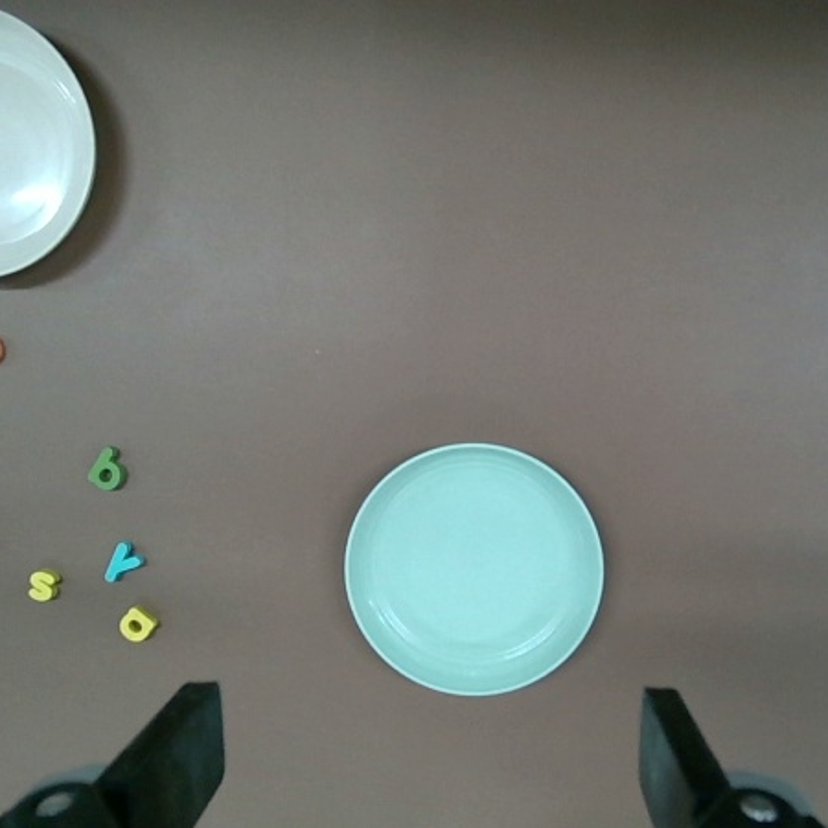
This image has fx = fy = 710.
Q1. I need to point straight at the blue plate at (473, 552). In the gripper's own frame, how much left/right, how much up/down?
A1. 0.6 cm right, 7.1 cm down

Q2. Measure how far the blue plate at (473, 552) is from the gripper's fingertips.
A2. 39.9 cm

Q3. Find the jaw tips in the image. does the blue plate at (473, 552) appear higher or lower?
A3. higher

